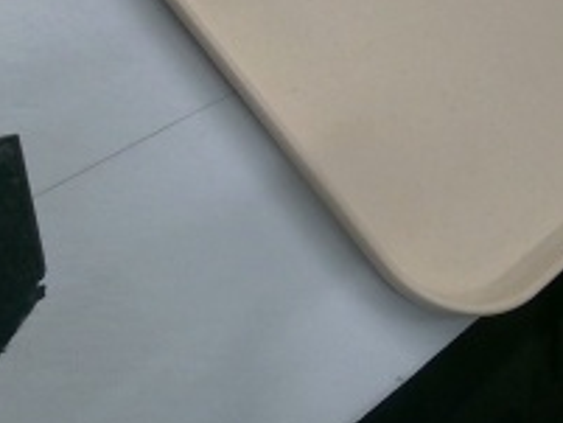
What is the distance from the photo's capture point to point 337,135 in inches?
8.01

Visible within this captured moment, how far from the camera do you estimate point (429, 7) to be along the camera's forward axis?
23.5 centimetres

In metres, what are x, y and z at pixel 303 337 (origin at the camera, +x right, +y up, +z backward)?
(0.007, -0.037, -0.178)

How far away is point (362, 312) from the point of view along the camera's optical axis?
0.184m

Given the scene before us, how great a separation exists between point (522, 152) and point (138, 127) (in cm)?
13.3

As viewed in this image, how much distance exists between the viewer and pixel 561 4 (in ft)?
0.819

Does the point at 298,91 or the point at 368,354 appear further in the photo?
the point at 298,91

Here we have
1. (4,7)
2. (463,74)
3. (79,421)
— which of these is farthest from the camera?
(463,74)

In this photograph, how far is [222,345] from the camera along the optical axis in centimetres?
17.2

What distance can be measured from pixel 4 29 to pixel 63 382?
115 millimetres

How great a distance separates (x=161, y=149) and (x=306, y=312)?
6.8 centimetres

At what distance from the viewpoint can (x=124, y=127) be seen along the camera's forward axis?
7.61 inches

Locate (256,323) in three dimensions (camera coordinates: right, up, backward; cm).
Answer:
(-0.7, -3.3, -17.6)

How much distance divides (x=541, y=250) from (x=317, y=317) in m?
0.079

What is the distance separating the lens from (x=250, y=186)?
19.4 centimetres

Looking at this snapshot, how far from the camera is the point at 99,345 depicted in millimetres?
166

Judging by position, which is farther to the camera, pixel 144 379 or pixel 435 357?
pixel 435 357
